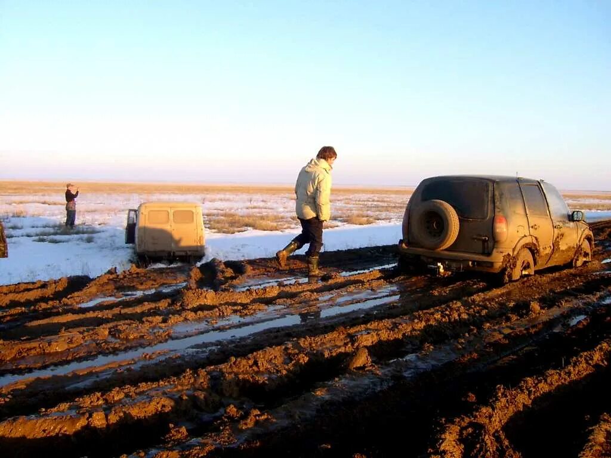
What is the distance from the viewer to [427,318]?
6.13 meters

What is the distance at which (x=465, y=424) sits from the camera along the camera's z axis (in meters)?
3.26

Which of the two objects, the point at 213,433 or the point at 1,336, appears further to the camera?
the point at 1,336

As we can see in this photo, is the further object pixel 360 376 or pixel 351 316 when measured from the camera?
pixel 351 316

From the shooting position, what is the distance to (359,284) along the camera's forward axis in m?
8.52

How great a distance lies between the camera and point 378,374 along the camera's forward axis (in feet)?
14.4

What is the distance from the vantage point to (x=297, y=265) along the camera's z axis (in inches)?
424

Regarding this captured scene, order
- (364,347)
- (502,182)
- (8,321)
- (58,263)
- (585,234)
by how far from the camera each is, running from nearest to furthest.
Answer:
1. (364,347)
2. (8,321)
3. (502,182)
4. (585,234)
5. (58,263)

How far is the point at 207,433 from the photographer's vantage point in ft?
10.8

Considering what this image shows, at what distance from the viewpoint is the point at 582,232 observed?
10.2 meters

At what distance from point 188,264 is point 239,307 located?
5.01m

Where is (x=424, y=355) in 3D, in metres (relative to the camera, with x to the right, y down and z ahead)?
(1.13, 1.19, 4.96)

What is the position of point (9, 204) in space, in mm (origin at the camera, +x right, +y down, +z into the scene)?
(-19520, -1595, 34625)

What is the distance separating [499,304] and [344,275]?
325 centimetres

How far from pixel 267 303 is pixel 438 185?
3.53 meters

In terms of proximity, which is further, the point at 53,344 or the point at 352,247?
the point at 352,247

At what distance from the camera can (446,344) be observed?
5.25 metres

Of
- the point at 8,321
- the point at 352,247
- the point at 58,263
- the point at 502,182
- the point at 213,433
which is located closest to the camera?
the point at 213,433

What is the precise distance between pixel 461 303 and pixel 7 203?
120ft

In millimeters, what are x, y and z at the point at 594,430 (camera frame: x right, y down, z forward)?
(1799, 1257, 3264)

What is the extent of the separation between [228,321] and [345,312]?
1.50 metres

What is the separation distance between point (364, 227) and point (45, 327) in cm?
1813

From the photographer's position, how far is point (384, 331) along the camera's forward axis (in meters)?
5.55
